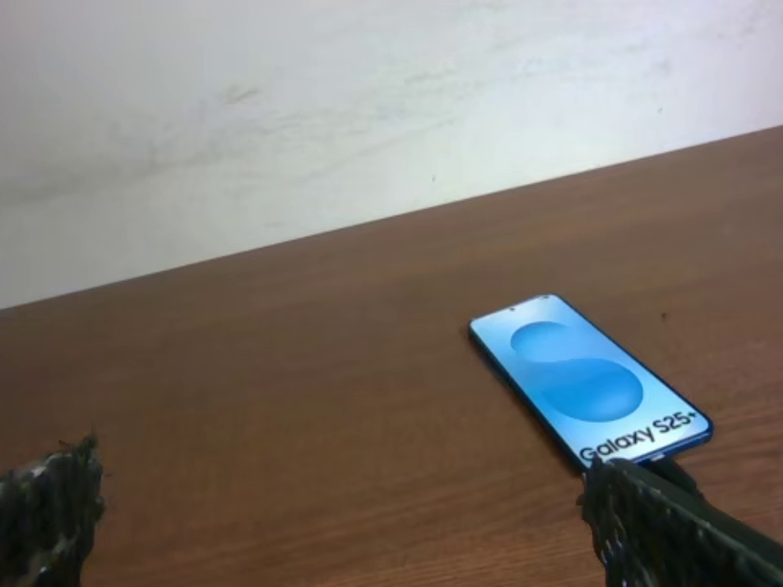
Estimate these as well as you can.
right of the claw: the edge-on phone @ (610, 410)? Yes.
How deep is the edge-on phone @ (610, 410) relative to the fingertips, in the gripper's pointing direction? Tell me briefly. The edge-on phone @ (610, 410): 0.173 m.
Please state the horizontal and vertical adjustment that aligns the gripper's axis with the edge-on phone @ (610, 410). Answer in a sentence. You'd move 0.149 m right and 0.121 m down.
